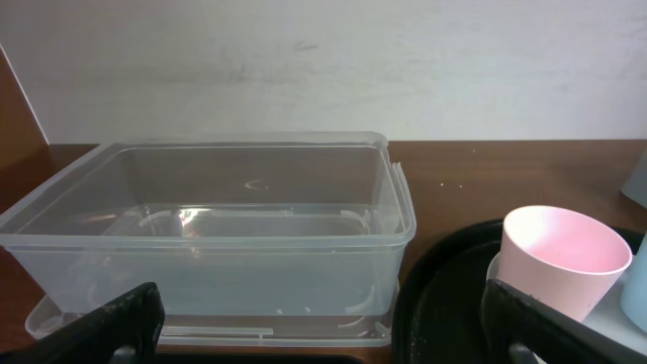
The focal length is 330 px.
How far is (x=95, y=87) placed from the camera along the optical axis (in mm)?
585

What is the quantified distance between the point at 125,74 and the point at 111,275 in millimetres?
450

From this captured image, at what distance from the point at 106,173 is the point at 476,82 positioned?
57.3cm

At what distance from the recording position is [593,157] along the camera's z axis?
55.7 centimetres

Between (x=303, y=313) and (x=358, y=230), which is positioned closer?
(x=303, y=313)

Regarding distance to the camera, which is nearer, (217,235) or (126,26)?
(217,235)

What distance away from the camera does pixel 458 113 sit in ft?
1.97

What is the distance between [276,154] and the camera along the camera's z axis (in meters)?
0.37

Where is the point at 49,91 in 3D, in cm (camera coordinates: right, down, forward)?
(-50.0, -16.6, 59.1)

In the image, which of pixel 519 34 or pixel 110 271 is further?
pixel 519 34

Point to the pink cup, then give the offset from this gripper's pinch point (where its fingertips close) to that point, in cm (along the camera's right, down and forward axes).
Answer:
(566, 257), offset (19.4, 2.6, 16.3)

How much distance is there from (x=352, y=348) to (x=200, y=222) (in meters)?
0.24

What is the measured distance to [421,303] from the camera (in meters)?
0.29

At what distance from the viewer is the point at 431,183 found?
19.23 inches

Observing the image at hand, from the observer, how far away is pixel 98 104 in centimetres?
60.2

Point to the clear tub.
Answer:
(203, 222)

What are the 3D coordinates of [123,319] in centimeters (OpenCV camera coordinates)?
(-4.8, 3.2, 7.7)

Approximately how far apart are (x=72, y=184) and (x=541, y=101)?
707mm

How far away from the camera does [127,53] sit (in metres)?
0.56
